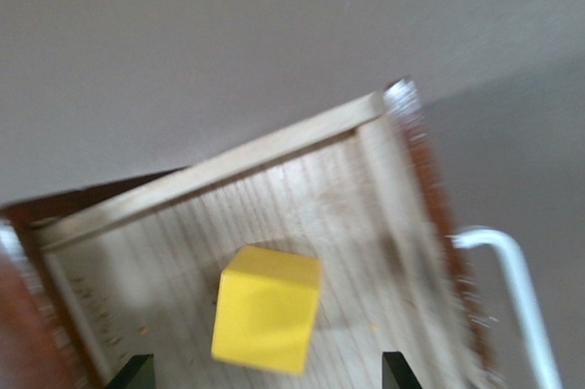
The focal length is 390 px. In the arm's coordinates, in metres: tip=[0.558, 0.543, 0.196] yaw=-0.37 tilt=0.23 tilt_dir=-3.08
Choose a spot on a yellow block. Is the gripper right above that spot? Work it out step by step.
Yellow block: pixel (269, 287)
Going straight down, the gripper lands at: (287, 323)
Offset right in the image ≈ -0.009 m
Offset up in the image ≈ 0.019 m
Image right, in the arm's axes = (cos(yaw), sin(yaw)) = (cos(-0.37), sin(-0.37)) = (0.932, -0.362)
Image up, in the arm's axes = (-sin(yaw), cos(yaw)) = (0.362, 0.932)
Move = offset right × image right + offset up × image up = -0.009 × (0.932, -0.362) + 0.019 × (0.362, 0.932) = (-0.002, 0.021) m
New position = tip + move = (0.558, 0.543) + (-0.002, 0.021) = (0.556, 0.564) m
Distance to move = √((-0.002)² + 0.021²) = 0.021 m
Lined up (within 0.02 m)? 0.021 ≥ 0.02, so no
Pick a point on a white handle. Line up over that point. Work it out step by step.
White handle: pixel (508, 252)
Going straight down, the gripper lands at: (287, 323)
Offset right in the image ≈ 0.155 m
Offset up in the image ≈ -0.003 m
Image right, in the arm's axes = (cos(yaw), sin(yaw)) = (cos(-0.37), sin(-0.37)) = (0.932, -0.362)
Image up, in the arm's axes = (-sin(yaw), cos(yaw)) = (0.362, 0.932)
Move = offset right × image right + offset up × image up = 0.155 × (0.932, -0.362) + (-0.003) × (0.362, 0.932) = (0.143, -0.059) m
New position = tip + move = (0.558, 0.543) + (0.143, -0.059) = (0.701, 0.484) m
Distance to move = √(0.143² + (-0.059)²) = 0.155 m
Lined up to begin with (within 0.02 m)? 0.155 ≥ 0.02, so no
